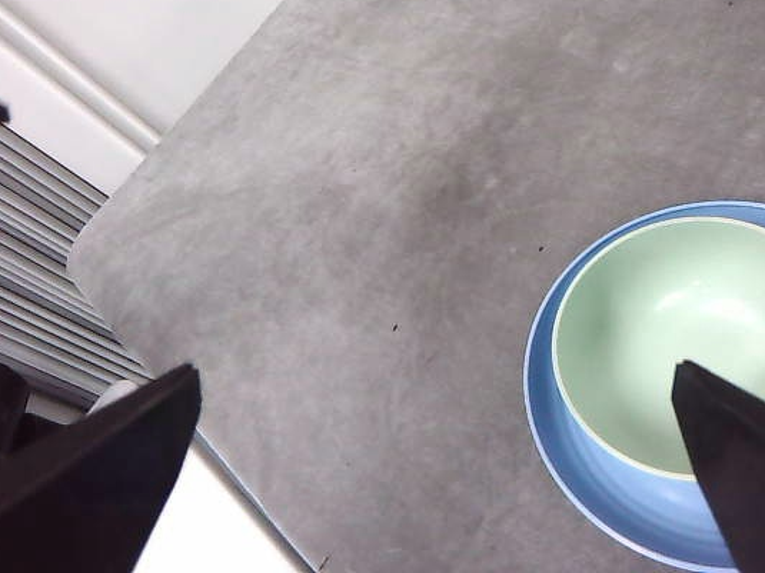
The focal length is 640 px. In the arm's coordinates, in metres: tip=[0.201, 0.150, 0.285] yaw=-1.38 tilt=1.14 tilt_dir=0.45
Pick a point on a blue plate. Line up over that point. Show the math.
Blue plate: at (655, 515)
Where the gripper would land: below the image
Error right in the image ~ -0.014 m
Error up in the image ~ 0.044 m
Image right, in the arm's axes = (cos(yaw), sin(yaw)) = (cos(-1.38), sin(-1.38)) = (0.190, -0.982)
Image up, in the arm's axes = (-sin(yaw), cos(yaw)) = (0.982, 0.190)
Move = error right * image right + error up * image up = -0.014 * (0.190, -0.982) + 0.044 * (0.982, 0.190) = (0.041, 0.022) m
Target = tip + move = (0.201, 0.150) + (0.041, 0.022) = (0.242, 0.172) m
Length of the move = sqrt(0.041**2 + 0.022**2) = 0.047 m
Already lined up (within 0.02 m)? 0.047 >= 0.02, so no
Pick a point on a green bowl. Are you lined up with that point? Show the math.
Green bowl: at (718, 293)
Where the gripper would land: below the image
Error right in the image ~ 0.048 m
Error up in the image ~ 0.153 m
Image right, in the arm's axes = (cos(yaw), sin(yaw)) = (cos(-1.38), sin(-1.38)) = (0.190, -0.982)
Image up, in the arm's axes = (-sin(yaw), cos(yaw)) = (0.982, 0.190)
Move = error right * image right + error up * image up = 0.048 * (0.190, -0.982) + 0.153 * (0.982, 0.190) = (0.159, -0.018) m
Target = tip + move = (0.201, 0.150) + (0.159, -0.018) = (0.360, 0.132) m
Length of the move = sqrt(0.159**2 + (-0.018)**2) = 0.160 m
Lined up (within 0.02 m)? 0.160 >= 0.02, so no
